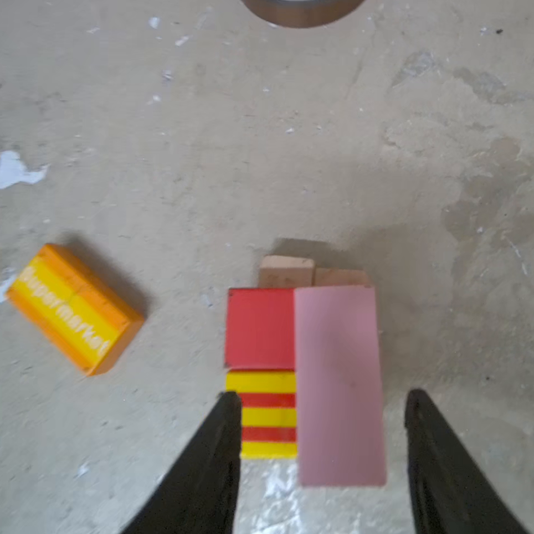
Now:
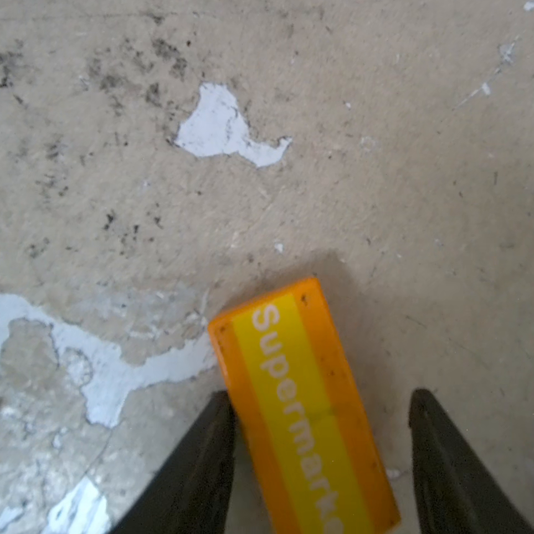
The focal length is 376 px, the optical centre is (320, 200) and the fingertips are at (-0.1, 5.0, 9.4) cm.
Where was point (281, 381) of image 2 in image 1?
[45, 295]
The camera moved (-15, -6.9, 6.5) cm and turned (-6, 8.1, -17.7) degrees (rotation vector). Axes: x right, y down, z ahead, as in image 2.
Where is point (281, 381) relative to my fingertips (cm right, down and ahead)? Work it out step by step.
In image 1: (45, 295)
Lens distortion: small
Without the rotation = (45, 295) rotated by (6, -8.1, 17.7) degrees = (-55, 158)
Disparity in x = -55 - 281 = -336 px
Pixels from centre = -55 - 320 = -375 px
Depth = (focal length * move right - pixels from centre * move ahead) / disparity = (376 * (-15) - (-375) * 6.5) / (-336) = (-5640 - (-2437.5)) / (-336) = -3202.5 / (-336) = 9.5 cm
Right of the camera: about -1.0 cm
Down from the camera: about 4.3 cm
Offset = (right, down, depth) - fingertips = (-1.0, 4.3, 9.5) - (-0.1, 5.0, 9.4) = (-0.9, -0.7, 0.1) cm
Between the fingers? yes
